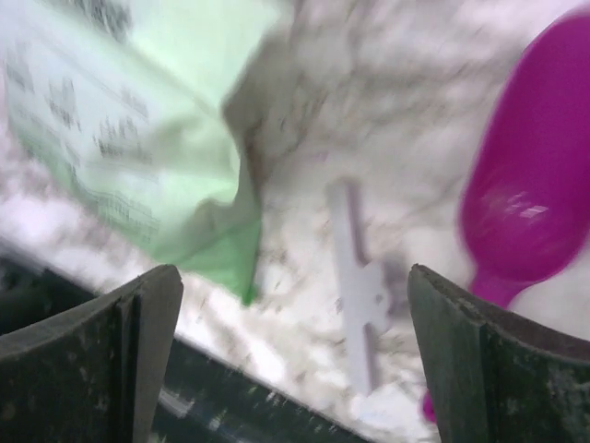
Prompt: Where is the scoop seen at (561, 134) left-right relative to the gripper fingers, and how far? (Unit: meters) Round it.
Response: Right 0.11m.

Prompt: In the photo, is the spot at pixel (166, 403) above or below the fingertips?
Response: Below.

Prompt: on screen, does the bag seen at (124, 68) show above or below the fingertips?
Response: Above.

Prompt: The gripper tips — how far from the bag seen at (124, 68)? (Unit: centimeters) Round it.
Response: ~12cm.

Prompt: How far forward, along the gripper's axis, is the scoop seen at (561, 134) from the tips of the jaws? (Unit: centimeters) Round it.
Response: ~6cm.

